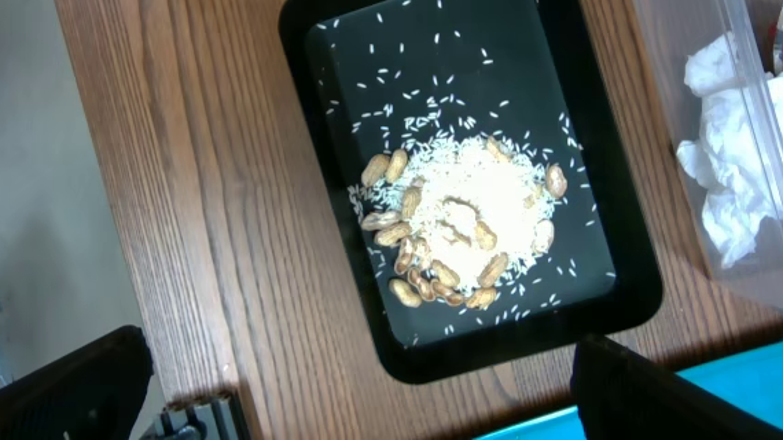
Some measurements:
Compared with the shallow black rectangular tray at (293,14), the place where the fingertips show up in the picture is lower.
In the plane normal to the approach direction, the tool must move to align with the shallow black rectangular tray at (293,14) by 2in left and 2in up.
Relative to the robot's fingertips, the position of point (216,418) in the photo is lower.
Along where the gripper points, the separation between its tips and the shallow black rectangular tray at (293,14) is 10in.
